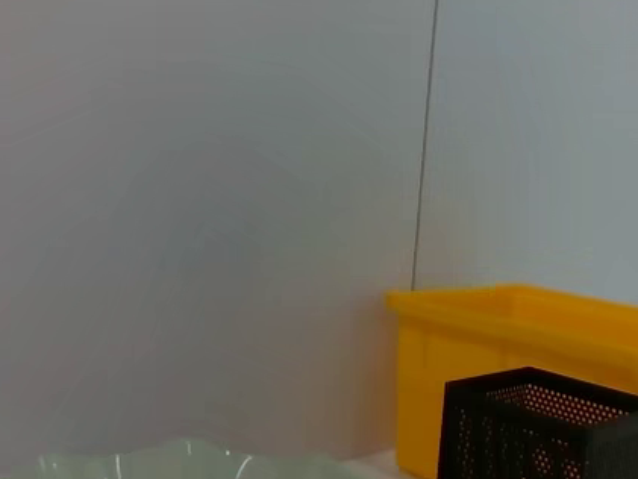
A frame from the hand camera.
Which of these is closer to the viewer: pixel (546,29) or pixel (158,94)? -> pixel (158,94)
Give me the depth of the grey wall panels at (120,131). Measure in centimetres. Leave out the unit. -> 49.0
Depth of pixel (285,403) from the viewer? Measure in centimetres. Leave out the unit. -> 59.9
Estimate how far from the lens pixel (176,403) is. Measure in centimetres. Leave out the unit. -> 53.9
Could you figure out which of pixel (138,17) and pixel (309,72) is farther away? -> pixel (309,72)
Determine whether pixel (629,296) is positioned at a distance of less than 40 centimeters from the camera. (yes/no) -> No
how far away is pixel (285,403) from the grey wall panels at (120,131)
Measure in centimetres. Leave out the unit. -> 21.5
